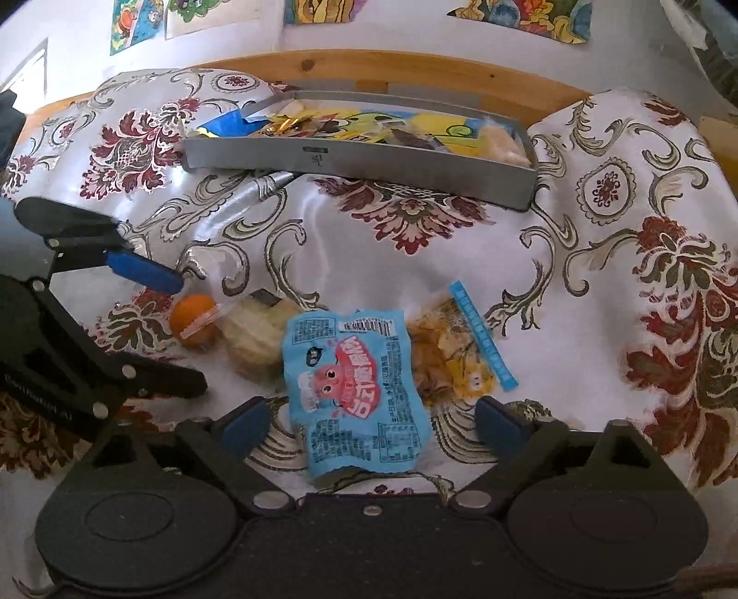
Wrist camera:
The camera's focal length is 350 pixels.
**Give your best guess for how wide the blue packet at pixel <357, 410> is.
(A) 46.5 cm (B) 23.4 cm (C) 6.0 cm (D) 11.8 cm**
(C)

**What's the range from the camera to the orange ball at pixel <193, 306>?
(A) 9.4 cm (B) 19.7 cm**
(B)

**I'd like to know the distance between the orange ball at pixel <193, 306> and the blue packet at pixel <357, 410>.
(A) 12.7 cm (B) 8.2 cm**
(A)

